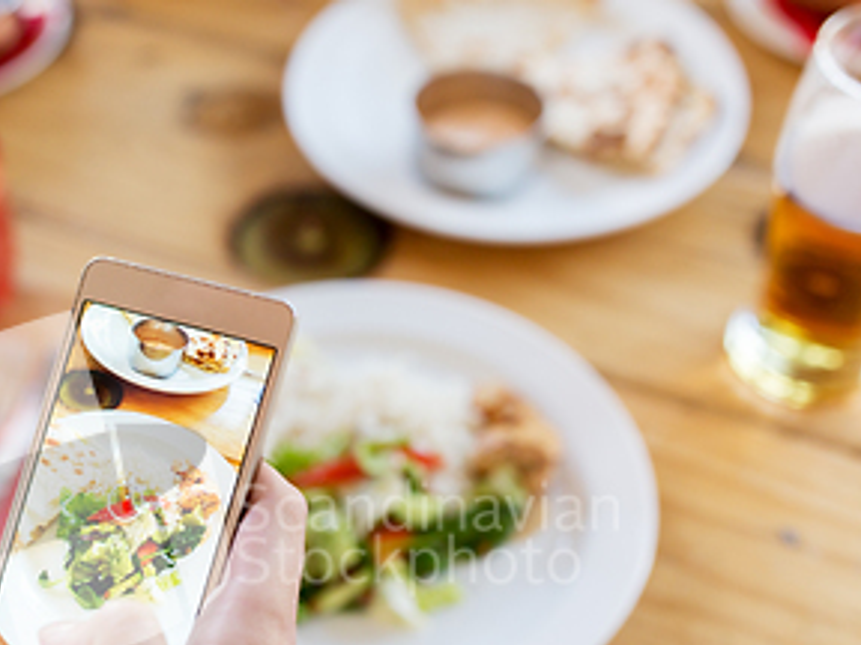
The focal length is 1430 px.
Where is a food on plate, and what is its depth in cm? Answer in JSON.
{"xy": [405, 479], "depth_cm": 66.5}
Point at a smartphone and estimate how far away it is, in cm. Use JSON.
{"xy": [130, 476], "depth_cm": 45.6}
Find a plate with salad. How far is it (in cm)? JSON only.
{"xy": [452, 509], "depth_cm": 66.1}
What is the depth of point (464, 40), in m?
0.862
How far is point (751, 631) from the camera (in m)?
0.634
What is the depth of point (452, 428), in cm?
67.7
